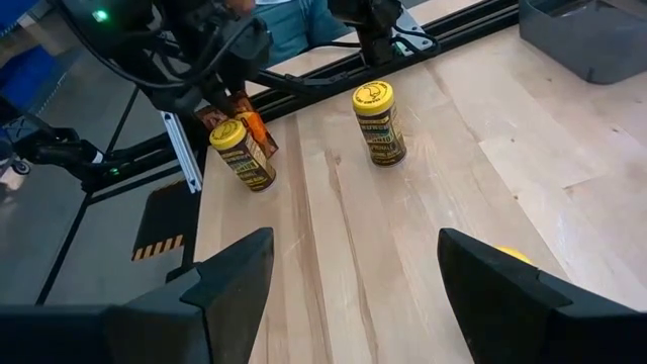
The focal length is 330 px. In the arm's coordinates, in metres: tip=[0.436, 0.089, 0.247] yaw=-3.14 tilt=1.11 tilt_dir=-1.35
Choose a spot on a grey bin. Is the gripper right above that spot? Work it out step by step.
Grey bin: pixel (589, 33)
Going straight down, the gripper lands: below the image
Error right in the image ≈ 0.243 m
Error up in the image ≈ 0.323 m
Image right, in the arm's axes = (cos(yaw), sin(yaw)) = (cos(-3.14), sin(-3.14)) = (-1.000, -0.002)
Image up, in the arm's axes = (-sin(yaw), cos(yaw)) = (0.002, -1.000)
Move = error right × image right + error up × image up = 0.243 × (-1.000, -0.002) + 0.323 × (0.002, -1.000) = (-0.242, -0.323) m
Target = tip + move = (0.436, 0.089) + (-0.242, -0.323) = (0.194, -0.234) m
Length of the move = √((-0.242)² + (-0.323)²) = 0.404 m
Lined up (within 0.02 m)? 0.404 ≥ 0.02, so no
